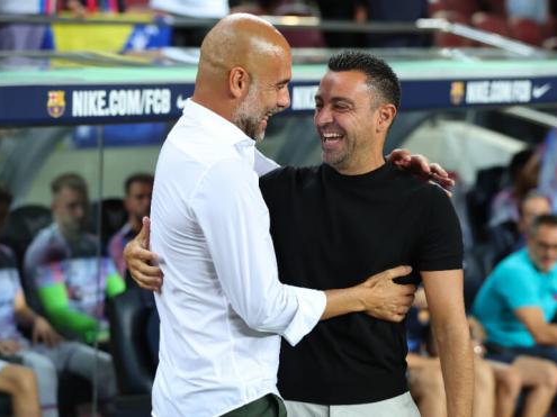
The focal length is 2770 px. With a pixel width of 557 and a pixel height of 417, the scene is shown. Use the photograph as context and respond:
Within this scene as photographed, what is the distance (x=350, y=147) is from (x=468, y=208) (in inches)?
312

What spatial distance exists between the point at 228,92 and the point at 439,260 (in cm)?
81

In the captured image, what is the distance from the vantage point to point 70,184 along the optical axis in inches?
447

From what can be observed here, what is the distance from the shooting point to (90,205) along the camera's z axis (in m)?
11.3

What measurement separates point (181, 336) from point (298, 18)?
10102 mm

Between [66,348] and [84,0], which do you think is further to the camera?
[84,0]

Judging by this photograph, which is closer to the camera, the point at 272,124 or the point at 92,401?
the point at 92,401

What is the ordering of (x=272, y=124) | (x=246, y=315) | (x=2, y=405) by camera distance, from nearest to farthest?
(x=246, y=315)
(x=2, y=405)
(x=272, y=124)

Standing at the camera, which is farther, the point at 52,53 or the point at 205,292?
the point at 52,53

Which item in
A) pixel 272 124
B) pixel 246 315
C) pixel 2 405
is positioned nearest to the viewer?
pixel 246 315

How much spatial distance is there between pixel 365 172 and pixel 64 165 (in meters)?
4.61

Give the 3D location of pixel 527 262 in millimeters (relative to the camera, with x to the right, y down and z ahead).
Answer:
(1153, 251, 12822)

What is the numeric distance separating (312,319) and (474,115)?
31.0ft

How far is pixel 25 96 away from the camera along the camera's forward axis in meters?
8.93

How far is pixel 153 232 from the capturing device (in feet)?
21.3

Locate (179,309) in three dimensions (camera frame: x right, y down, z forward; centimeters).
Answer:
(-23, 23, 632)

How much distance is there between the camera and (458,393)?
6.75 meters

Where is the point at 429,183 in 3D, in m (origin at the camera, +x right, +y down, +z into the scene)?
(0.38, -0.06, 6.91)

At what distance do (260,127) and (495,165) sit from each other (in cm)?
899

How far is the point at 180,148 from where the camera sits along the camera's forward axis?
245 inches

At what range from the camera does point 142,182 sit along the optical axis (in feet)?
39.0

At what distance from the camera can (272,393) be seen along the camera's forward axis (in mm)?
6426

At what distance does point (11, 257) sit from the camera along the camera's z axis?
10.9m
